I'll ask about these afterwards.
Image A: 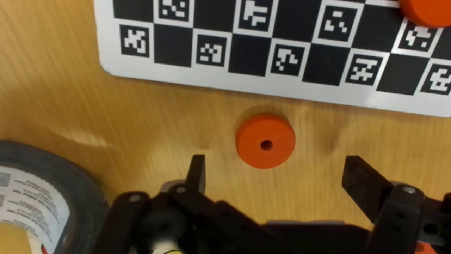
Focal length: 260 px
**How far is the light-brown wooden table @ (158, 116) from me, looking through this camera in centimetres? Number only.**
16.3

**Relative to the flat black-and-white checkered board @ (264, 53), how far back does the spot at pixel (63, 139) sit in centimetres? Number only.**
3.5

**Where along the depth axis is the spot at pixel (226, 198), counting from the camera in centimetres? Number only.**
19.3

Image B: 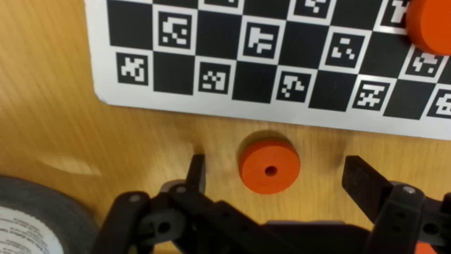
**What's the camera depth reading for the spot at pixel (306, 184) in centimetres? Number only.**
17.5

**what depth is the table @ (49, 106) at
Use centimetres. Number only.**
14.1

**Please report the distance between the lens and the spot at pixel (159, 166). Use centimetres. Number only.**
16.2

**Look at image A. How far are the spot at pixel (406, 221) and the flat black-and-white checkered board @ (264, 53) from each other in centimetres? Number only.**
9.4

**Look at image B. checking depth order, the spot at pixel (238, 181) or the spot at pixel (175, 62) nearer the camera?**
spot at pixel (175, 62)

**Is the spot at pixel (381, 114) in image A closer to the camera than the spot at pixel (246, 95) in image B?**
No

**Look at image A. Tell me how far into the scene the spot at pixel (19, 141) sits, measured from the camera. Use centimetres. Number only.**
17.0

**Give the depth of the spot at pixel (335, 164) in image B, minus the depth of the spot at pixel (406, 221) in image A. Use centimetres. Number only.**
8.1

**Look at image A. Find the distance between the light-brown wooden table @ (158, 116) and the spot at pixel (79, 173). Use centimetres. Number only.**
6.6

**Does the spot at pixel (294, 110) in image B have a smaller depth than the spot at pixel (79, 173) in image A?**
Yes

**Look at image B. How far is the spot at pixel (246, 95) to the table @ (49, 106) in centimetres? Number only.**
10.7

